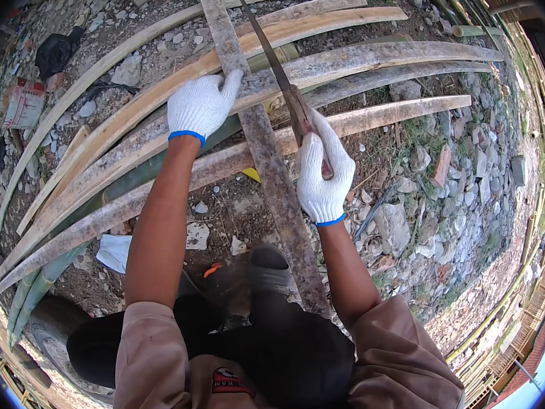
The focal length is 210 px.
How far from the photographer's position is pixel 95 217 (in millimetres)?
332

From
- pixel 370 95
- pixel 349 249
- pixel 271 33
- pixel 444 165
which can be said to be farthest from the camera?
pixel 444 165

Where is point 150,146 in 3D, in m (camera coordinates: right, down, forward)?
(-0.205, -0.096, 0.306)

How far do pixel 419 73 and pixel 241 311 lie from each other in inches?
35.33

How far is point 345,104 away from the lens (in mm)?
491

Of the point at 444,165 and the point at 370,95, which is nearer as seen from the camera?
the point at 370,95

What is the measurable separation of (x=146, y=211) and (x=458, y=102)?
950 millimetres

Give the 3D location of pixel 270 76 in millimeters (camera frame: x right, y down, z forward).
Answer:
(-3, -213, 308)

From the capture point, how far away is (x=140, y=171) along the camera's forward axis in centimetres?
35.4

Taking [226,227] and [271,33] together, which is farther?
[226,227]

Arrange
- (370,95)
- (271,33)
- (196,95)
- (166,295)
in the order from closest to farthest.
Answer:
(166,295) < (196,95) < (271,33) < (370,95)

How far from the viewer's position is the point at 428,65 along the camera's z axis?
0.436 metres

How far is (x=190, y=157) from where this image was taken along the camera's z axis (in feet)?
0.871

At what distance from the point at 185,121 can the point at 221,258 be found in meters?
0.371

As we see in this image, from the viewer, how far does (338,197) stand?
0.282m

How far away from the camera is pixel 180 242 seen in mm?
261

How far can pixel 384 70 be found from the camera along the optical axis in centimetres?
44.1

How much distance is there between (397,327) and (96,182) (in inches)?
22.72

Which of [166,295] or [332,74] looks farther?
[332,74]

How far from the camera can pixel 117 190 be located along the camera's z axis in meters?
0.354

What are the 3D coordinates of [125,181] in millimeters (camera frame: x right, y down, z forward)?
(-294, -44, 351)

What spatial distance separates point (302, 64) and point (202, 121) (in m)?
0.199

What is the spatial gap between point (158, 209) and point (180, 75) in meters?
0.295
